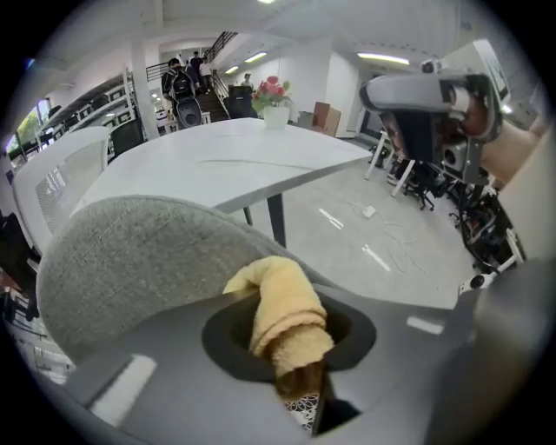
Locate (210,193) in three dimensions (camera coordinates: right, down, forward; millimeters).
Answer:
(-69, -26, 115)

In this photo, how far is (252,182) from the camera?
13.0cm

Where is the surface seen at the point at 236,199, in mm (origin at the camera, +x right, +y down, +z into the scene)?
(-41, -19, 113)

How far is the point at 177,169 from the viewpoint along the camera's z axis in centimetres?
15.3

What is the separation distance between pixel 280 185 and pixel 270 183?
12 millimetres

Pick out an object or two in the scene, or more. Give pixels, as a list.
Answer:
- yellow cloth (282,308)

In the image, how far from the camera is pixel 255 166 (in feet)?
0.524

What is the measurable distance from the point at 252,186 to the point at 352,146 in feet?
1.057

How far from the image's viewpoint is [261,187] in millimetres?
126

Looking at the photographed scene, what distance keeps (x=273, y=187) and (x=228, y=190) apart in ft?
0.149

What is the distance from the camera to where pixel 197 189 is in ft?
0.393

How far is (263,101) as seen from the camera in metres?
0.282

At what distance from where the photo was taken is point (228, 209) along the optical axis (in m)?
0.112

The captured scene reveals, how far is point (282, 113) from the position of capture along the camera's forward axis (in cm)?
32.4
